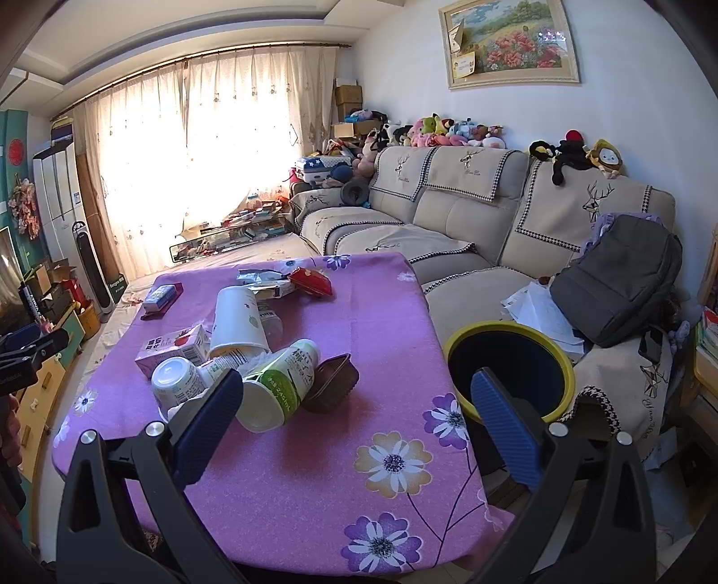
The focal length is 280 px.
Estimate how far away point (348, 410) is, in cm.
28.7
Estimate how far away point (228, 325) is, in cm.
29.7
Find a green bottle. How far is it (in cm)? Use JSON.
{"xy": [281, 382], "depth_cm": 21.5}
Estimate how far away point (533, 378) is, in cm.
42.8
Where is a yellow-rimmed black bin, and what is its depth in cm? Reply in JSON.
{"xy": [512, 364], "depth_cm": 46.6}
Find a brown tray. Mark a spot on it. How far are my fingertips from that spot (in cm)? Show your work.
Where the fingertips would meet: at (358, 370), depth ≈ 12.9 cm
Brown tray: at (332, 382), depth ≈ 25.6 cm
Ahead = object depth − fingertip depth = 25.6 − 12.9 = 12.7 cm
Right of the fingertips ≈ -2.4 cm
Down from the fingertips ≈ 4.9 cm
Straight-line distance = √(ahead² + right² + down²) = √(12.7² + (-2.4)² + 4.9²) = 13.8 cm
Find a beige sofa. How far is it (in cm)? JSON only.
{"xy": [448, 224], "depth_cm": 148.1}
